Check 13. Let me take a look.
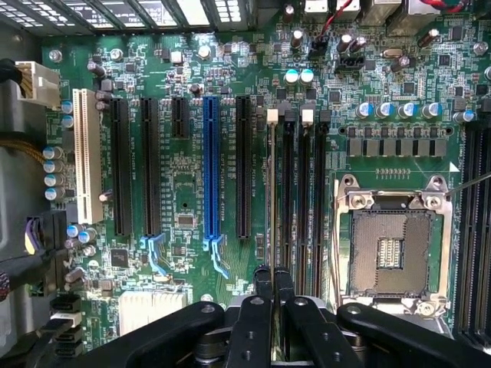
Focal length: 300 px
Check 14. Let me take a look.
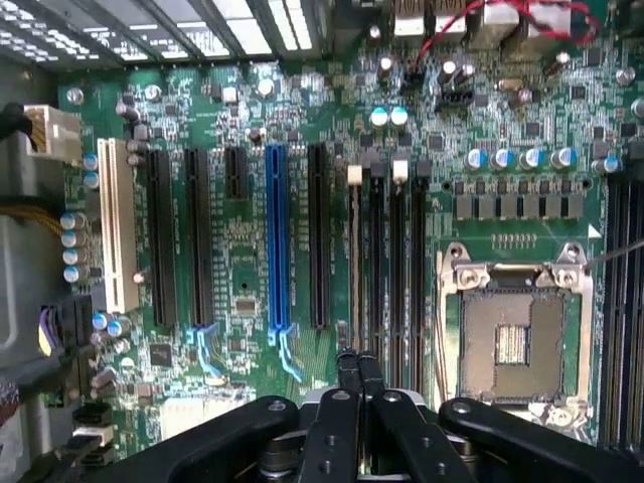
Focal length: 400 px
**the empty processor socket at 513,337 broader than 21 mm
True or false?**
True

